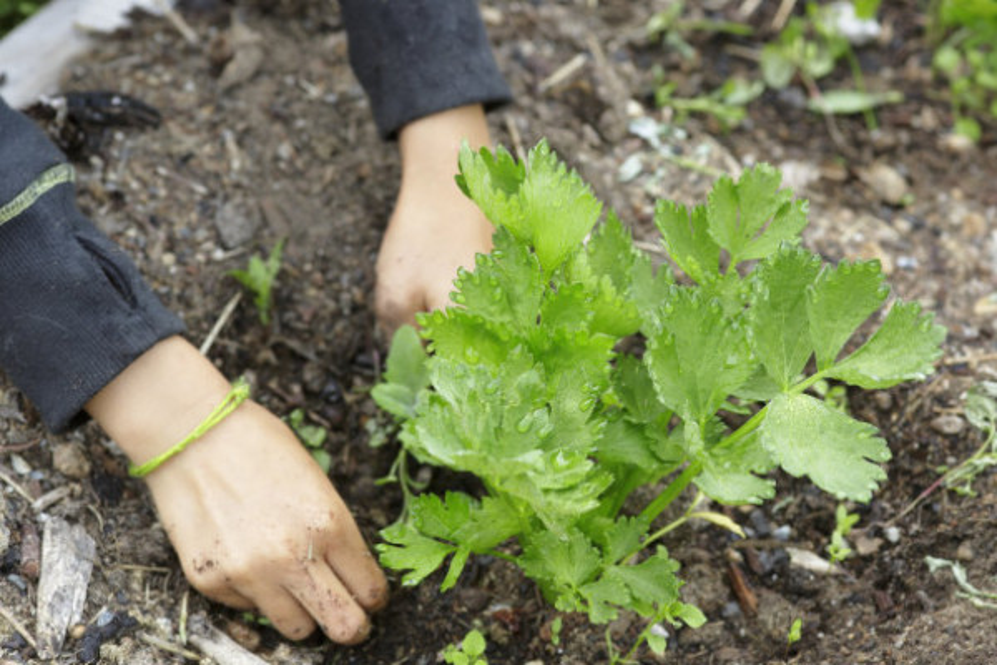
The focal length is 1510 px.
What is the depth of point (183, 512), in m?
0.611
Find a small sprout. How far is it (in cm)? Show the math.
Position in the image: (261, 280)
Endpoints: (260, 321), (275, 245)
Apparent size = √((275 - 260)² + (321 - 245)²) = 77 px
Actual size ≈ 3.6 cm
Depth = focal length · actual size / apparent size = 1510 · 3.6 / 77 = 70.6 cm
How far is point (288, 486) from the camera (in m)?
0.610
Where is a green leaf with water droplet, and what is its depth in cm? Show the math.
Position in the image: (783, 313)
Endpoints: (783, 389), (786, 248)
Apparent size = √((786 - 783)² + (389 - 248)²) = 141 px
Actual size ≈ 4.8 cm
Depth = focal length · actual size / apparent size = 1510 · 4.8 / 141 = 51.4 cm
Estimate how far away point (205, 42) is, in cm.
78.1
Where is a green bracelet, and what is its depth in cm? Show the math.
Position in the image: (198, 431)
Endpoints: (132, 476), (248, 388)
Apparent size = √((248 - 132)² + (476 - 388)²) = 146 px
Actual size ≈ 6.0 cm
Depth = focal length · actual size / apparent size = 1510 · 6.0 / 146 = 62.1 cm
